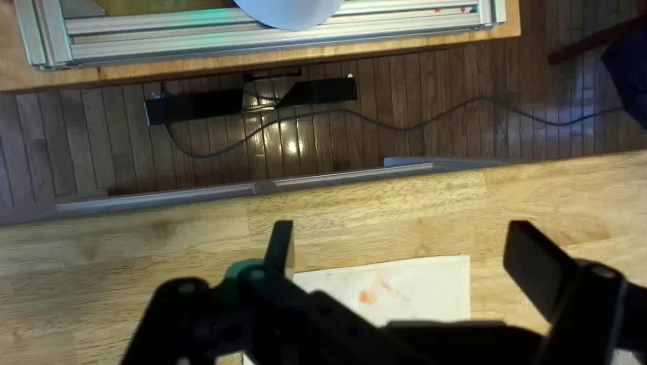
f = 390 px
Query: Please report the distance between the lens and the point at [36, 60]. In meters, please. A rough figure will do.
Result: 0.37
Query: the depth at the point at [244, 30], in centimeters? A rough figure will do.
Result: 41
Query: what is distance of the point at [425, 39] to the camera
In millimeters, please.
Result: 487
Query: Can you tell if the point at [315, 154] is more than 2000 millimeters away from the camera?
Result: No
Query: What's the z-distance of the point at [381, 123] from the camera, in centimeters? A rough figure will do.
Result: 143
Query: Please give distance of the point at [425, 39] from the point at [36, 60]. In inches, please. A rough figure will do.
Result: 16
